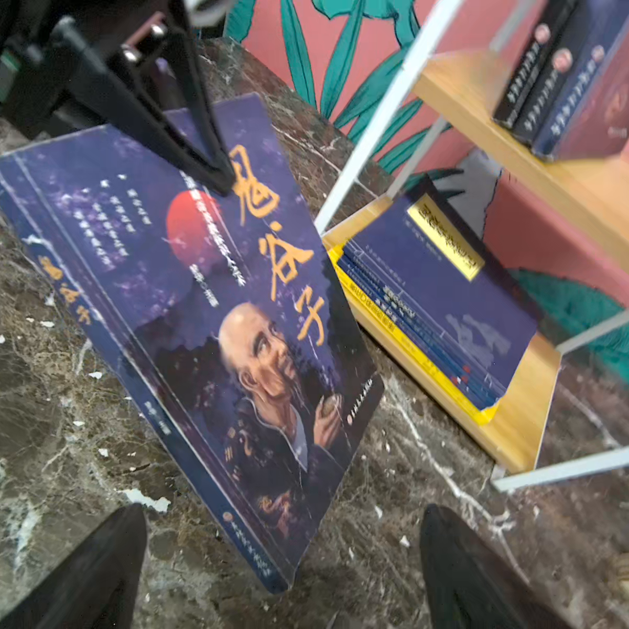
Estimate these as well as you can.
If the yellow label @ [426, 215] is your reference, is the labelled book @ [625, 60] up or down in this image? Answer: up
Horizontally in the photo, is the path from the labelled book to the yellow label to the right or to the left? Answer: left
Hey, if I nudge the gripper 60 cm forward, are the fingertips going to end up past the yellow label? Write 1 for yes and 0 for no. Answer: 1
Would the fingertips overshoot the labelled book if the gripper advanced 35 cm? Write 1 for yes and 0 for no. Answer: 1
